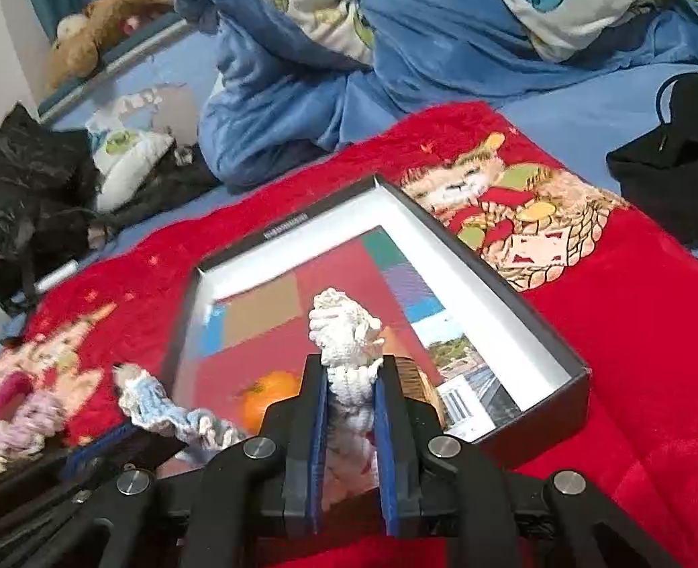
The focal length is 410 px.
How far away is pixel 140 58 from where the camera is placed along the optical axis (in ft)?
3.492

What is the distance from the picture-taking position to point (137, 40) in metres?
1.023

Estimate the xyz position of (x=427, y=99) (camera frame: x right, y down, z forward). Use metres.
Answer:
(0.138, -0.317, 0.658)

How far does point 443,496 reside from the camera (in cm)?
7.1

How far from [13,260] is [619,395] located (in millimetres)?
1154

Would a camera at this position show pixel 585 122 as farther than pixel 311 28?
No

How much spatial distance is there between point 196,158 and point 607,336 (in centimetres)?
106.3

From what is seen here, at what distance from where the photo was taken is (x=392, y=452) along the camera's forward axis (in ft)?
0.262

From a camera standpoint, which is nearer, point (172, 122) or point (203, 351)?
point (203, 351)

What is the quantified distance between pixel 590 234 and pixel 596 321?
7.4 centimetres

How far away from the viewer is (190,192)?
93.3cm

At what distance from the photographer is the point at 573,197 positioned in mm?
276

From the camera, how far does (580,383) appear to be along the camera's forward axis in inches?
5.29

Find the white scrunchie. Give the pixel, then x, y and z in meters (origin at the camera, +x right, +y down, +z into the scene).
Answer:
(343, 335), at (-0.002, 0.014, 0.115)

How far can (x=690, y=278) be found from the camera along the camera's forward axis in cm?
17.1

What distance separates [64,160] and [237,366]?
1.172 meters

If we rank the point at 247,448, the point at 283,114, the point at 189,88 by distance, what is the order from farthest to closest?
the point at 189,88 → the point at 283,114 → the point at 247,448

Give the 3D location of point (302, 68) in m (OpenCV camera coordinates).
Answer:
(-0.093, -0.425, 0.737)
